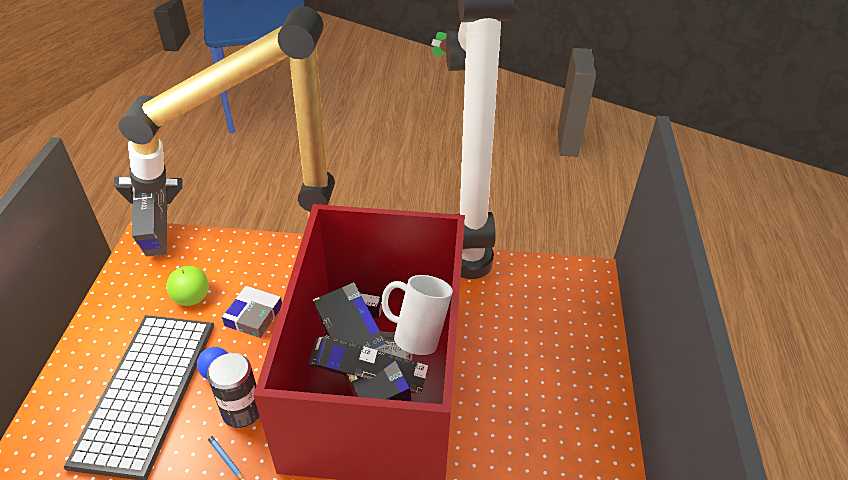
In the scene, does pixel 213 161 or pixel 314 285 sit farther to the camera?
pixel 213 161

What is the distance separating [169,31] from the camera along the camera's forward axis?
355.0 centimetres

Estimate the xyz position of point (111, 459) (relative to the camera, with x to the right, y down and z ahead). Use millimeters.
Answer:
(-479, 337, 1050)

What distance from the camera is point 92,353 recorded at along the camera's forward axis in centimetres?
120.9

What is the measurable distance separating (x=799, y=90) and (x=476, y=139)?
7.477 ft

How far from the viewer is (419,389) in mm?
1021

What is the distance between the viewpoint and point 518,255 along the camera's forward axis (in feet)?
4.577

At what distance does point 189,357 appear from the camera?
118.6 cm

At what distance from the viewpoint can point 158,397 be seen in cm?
112.8

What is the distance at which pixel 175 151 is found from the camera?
118.98 inches

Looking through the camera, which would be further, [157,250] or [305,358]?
[157,250]

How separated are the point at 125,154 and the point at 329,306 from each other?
2.294m

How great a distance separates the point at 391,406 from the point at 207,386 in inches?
16.81

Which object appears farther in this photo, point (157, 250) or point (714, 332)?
point (157, 250)

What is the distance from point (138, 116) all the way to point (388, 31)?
2.883m

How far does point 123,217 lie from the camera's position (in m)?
2.715

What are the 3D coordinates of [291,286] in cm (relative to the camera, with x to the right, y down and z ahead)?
(-20.1, 7.0, 103.6)
